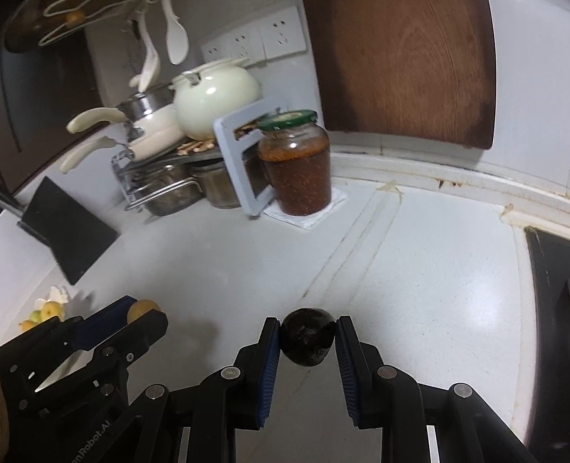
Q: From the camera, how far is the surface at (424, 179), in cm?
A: 36.9 cm
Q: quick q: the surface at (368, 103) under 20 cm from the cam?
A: No
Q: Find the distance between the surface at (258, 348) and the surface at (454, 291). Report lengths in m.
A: 0.224 m
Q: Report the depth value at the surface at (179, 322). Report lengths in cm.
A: 27.5 cm
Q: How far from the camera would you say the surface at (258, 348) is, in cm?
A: 9.1 cm
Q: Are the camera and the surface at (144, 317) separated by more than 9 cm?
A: Yes
